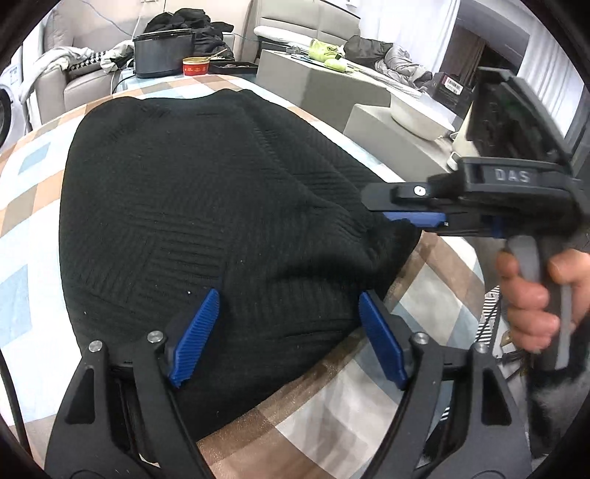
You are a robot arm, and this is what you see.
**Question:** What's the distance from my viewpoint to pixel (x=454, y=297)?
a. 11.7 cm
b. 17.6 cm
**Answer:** b. 17.6 cm

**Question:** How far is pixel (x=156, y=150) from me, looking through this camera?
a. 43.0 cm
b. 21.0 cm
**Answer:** b. 21.0 cm

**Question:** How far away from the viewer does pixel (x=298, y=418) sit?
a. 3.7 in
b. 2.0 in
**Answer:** a. 3.7 in

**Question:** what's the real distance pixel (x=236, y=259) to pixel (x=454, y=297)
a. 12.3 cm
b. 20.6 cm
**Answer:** b. 20.6 cm

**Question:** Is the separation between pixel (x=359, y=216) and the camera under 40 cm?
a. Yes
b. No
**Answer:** a. Yes

